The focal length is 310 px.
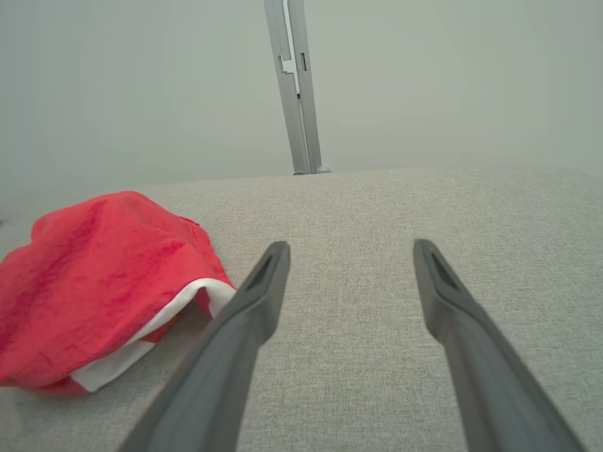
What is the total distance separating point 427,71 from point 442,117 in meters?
0.094

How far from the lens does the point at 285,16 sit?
1.725 ft

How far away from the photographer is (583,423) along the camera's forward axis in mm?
145

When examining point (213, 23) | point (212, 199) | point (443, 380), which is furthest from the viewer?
point (213, 23)

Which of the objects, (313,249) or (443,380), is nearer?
(443,380)

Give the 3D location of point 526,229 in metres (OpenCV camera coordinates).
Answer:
(0.216, 0.003, 0.272)

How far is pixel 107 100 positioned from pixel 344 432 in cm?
74.4

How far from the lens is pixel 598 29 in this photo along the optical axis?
452 mm

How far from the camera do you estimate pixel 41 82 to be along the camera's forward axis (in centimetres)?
65.6

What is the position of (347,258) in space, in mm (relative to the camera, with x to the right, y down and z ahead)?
(40, 28, 268)

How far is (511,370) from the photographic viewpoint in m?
0.058

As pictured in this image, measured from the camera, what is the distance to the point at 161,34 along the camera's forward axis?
573 mm

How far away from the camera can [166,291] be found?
0.193m

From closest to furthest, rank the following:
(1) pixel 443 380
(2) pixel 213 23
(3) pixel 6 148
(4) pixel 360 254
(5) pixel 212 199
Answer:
(1) pixel 443 380
(4) pixel 360 254
(5) pixel 212 199
(2) pixel 213 23
(3) pixel 6 148

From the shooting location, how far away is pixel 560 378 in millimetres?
164

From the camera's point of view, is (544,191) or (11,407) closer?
(11,407)

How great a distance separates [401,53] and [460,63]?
0.109 metres

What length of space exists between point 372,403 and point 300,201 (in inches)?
9.23

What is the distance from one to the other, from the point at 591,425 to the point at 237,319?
0.202 meters

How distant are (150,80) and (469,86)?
2.007 feet

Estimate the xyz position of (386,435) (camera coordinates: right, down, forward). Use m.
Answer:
(0.045, 0.113, 0.159)

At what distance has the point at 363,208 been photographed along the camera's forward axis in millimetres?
332

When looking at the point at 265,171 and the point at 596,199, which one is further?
the point at 265,171
